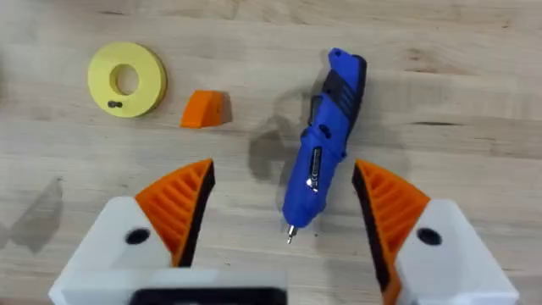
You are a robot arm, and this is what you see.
(1) teleop here, will the screwdriver fit between the pads at 4.4 cm open? Yes or no?
Solution: no
(2) How long is the screwdriver at its longest point (centimeters)?
Solution: 20.5 cm
